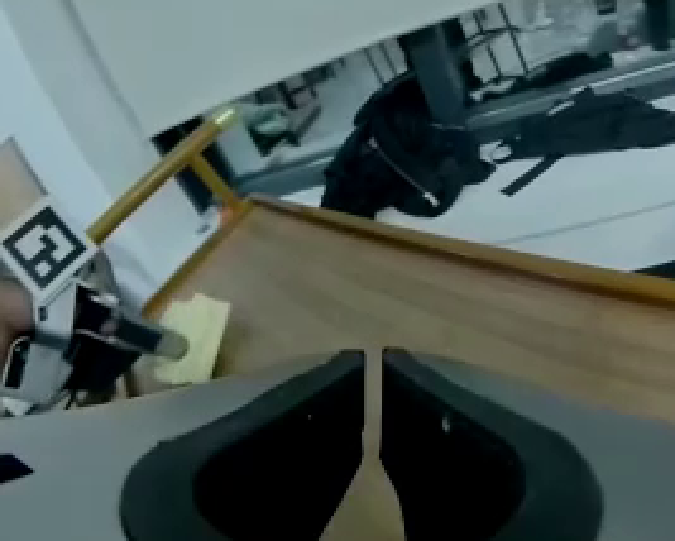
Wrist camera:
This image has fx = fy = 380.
Operator: What's the camera's distance to the spot at pixel (489,74)? Tell me briefly.
Robot: Somewhere near 1.904m.
Operator: What depth would a depth sensor at the camera report for the spot at pixel (663,115)? Tell me briefly.
Robot: It's roughly 0.603m from the lens.
Operator: Can you estimate how far the spot at pixel (640,213) is from the spot at pixel (668,256)? Tell me briefly.
Robot: Best guess: 0.170m.
